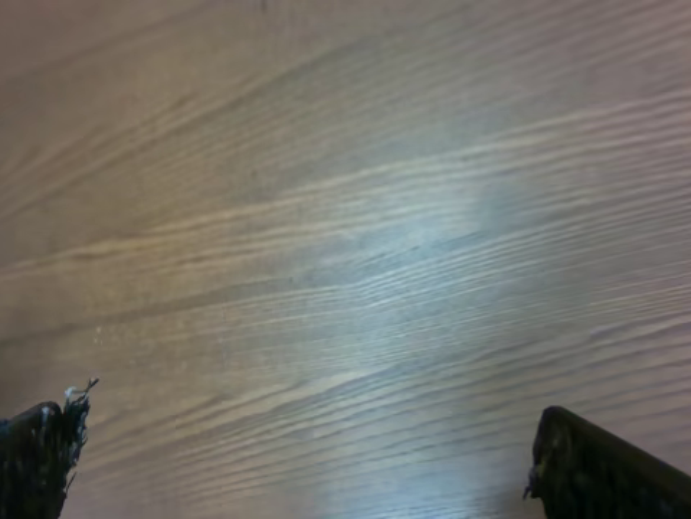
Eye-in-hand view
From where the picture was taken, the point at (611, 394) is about 350 mm away.
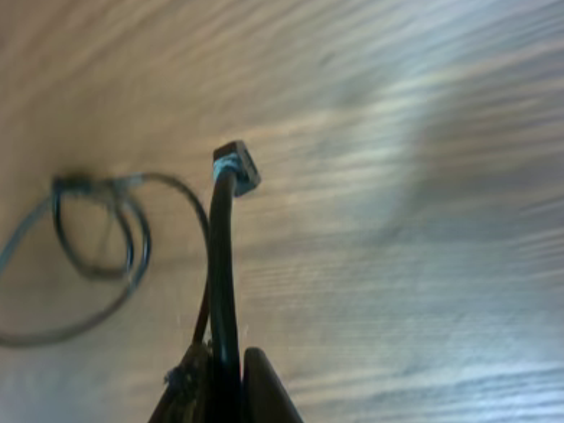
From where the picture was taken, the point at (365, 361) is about 299 mm away.
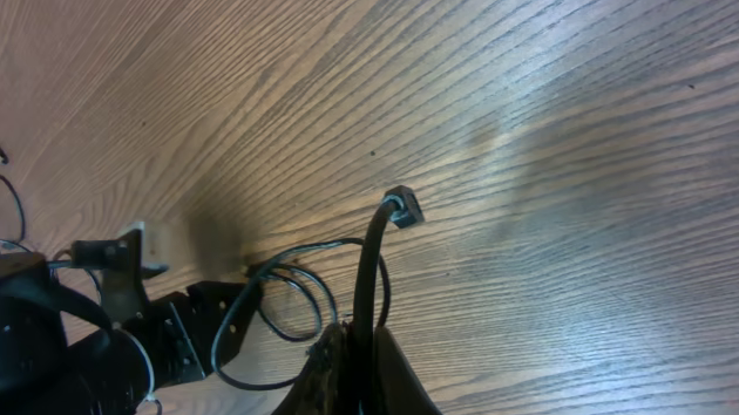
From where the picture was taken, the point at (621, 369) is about 244 mm away.
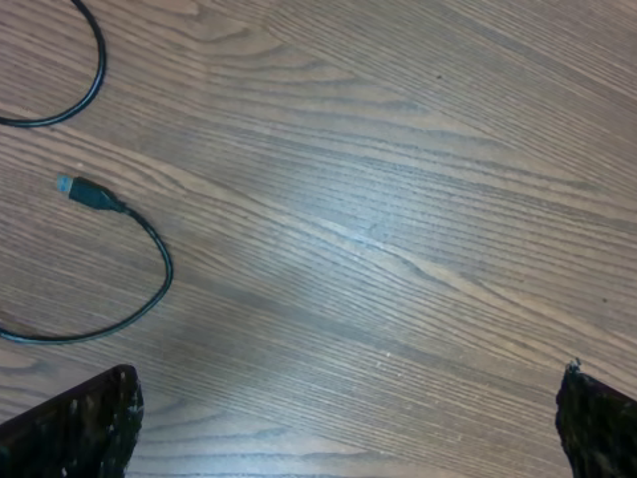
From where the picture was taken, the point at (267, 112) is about 340 mm away.
